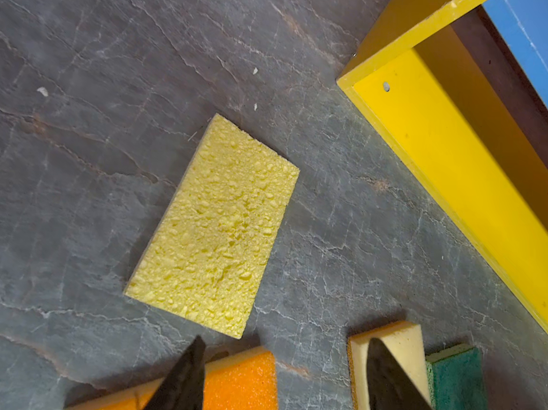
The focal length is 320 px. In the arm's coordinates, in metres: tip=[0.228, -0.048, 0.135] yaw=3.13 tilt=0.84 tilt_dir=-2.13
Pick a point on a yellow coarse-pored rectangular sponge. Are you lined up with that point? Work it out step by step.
Yellow coarse-pored rectangular sponge: at (215, 227)
Spot straight below the gripper: (183, 305)
Error right in the picture ≈ 0.016 m
Error up in the picture ≈ 0.044 m
Picture right, in the arm's axes = (cos(yaw), sin(yaw)) = (cos(3.13), sin(3.13)) = (-1.000, 0.012)
Picture up, in the arm's axes = (-sin(yaw), cos(yaw)) = (-0.012, -1.000)
Move = error right × picture right + error up × picture up = 0.016 × (-1.000, 0.012) + 0.044 × (-0.012, -1.000) = (-0.017, -0.044) m
Goal = tip + move = (0.228, -0.048) + (-0.017, -0.044) = (0.211, -0.092) m
Length of the move = √((-0.017)² + (-0.044)²) = 0.047 m
Lined up (within 0.02 m)? 0.047 ≥ 0.02, so no
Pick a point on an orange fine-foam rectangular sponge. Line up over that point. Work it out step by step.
Orange fine-foam rectangular sponge: at (242, 401)
Spot straight below the gripper: (183, 305)
Error right in the picture ≈ 0.038 m
Error up in the picture ≈ -0.054 m
Picture right, in the arm's axes = (cos(yaw), sin(yaw)) = (cos(3.13), sin(3.13)) = (-1.000, 0.012)
Picture up, in the arm's axes = (-sin(yaw), cos(yaw)) = (-0.012, -1.000)
Move = error right × picture right + error up × picture up = 0.038 × (-1.000, 0.012) + (-0.054) × (-0.012, -1.000) = (-0.037, 0.054) m
Goal = tip + move = (0.228, -0.048) + (-0.037, 0.054) = (0.191, 0.006) m
Length of the move = √((-0.037)² + 0.054²) = 0.065 m
Already lined up (within 0.02 m)? 0.065 ≥ 0.02, so no
